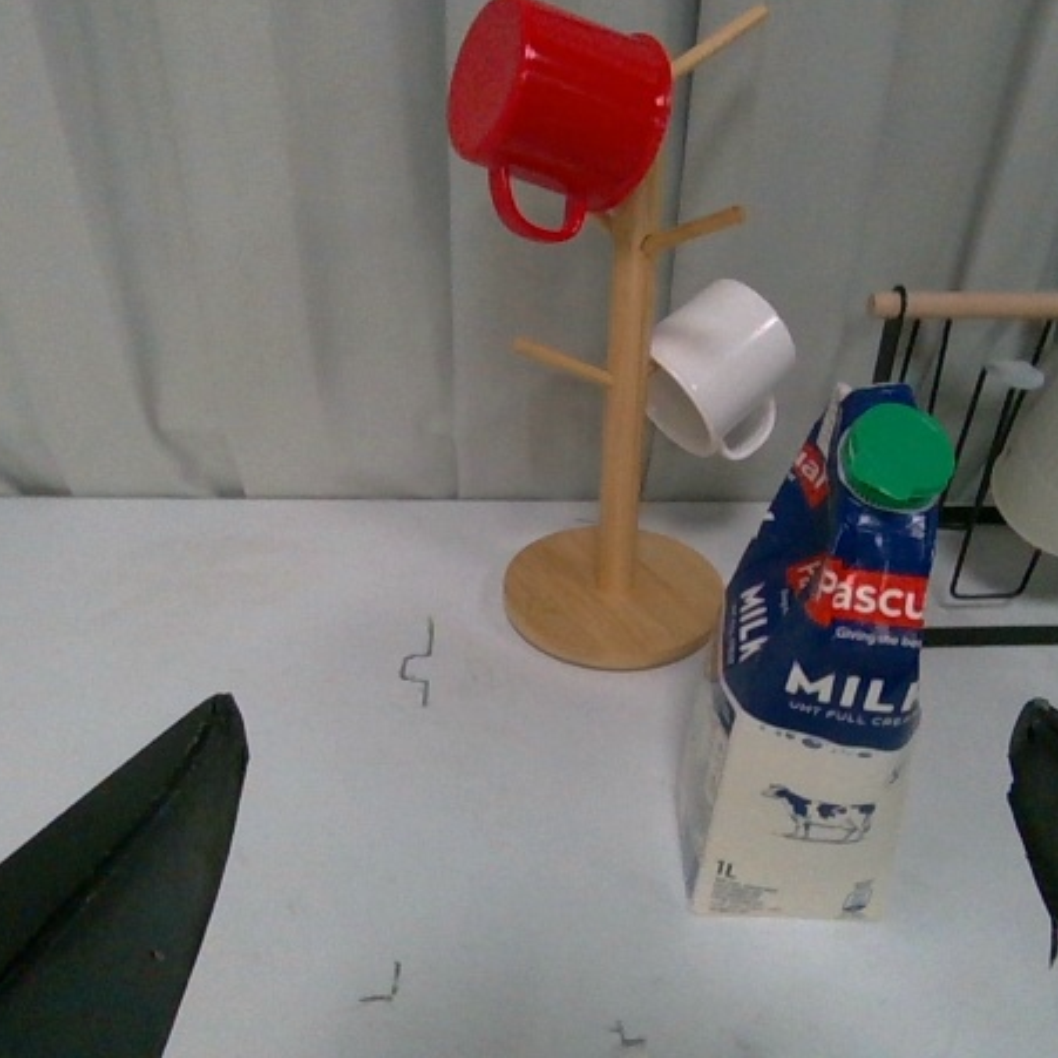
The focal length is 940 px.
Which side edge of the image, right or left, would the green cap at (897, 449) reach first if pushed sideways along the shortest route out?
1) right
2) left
1
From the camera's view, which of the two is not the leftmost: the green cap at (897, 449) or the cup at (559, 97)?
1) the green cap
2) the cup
1
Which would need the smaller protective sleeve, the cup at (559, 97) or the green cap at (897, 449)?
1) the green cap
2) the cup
1
